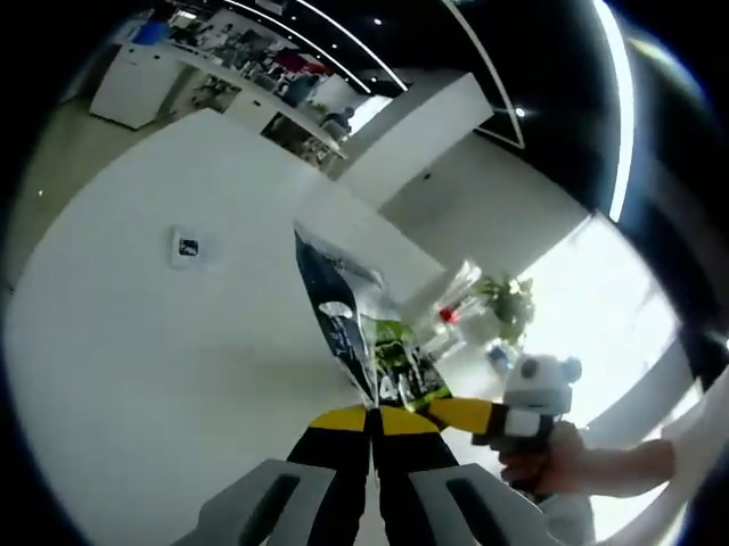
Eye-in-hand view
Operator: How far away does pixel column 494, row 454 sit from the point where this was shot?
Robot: I'd estimate 416 millimetres.
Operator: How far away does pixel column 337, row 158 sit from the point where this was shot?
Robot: I'd estimate 2390 millimetres.
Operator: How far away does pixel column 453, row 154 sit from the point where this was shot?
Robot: I'd estimate 2924 millimetres.
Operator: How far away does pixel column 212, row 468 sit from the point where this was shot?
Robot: I'd estimate 103 millimetres.
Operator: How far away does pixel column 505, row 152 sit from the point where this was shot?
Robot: I'd estimate 2484 millimetres.
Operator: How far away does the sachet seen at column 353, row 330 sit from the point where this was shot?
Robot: I'd estimate 123 millimetres.
